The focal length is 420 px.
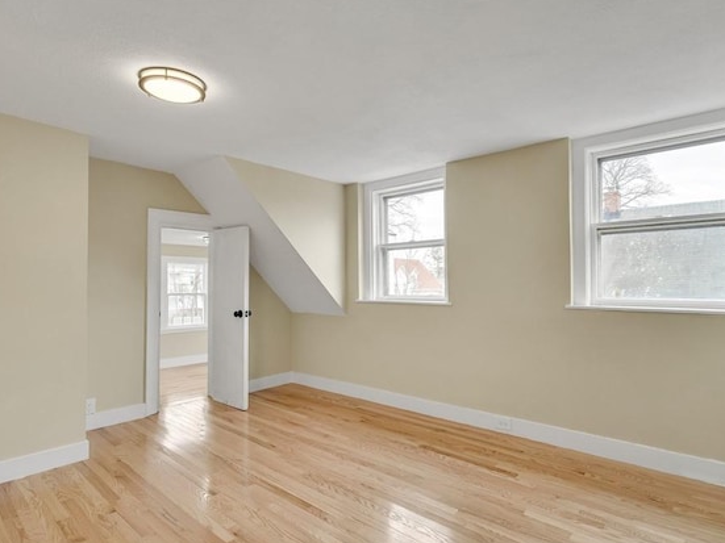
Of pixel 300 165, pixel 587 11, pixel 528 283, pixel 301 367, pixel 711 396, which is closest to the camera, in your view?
pixel 587 11

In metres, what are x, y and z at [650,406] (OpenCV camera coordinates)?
(2.00, 0.94, 2.86)

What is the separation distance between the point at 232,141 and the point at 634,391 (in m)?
3.55

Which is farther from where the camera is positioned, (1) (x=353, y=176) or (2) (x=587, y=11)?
(1) (x=353, y=176)

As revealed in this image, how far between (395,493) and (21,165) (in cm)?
330

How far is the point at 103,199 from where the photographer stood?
3.95 metres

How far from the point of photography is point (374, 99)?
8.50ft

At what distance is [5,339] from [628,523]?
394cm

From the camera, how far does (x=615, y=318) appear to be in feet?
9.91

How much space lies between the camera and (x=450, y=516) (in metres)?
2.32

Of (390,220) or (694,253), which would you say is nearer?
(694,253)

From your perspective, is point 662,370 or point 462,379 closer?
point 662,370

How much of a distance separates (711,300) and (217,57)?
11.0ft

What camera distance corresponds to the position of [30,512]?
244 centimetres

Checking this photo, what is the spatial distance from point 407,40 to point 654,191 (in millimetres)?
2215

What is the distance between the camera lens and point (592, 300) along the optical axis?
10.6 feet

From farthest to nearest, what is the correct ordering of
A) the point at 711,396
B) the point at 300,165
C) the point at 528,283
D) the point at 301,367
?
the point at 301,367, the point at 300,165, the point at 528,283, the point at 711,396

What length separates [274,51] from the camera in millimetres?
2055

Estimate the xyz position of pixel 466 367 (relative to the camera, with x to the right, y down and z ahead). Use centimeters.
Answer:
(96, 88, 385)

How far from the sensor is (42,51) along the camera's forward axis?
6.82 feet

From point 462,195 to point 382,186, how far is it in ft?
3.55

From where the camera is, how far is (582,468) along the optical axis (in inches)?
113

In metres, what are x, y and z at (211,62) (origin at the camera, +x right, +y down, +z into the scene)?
(-0.77, -1.06, 2.17)
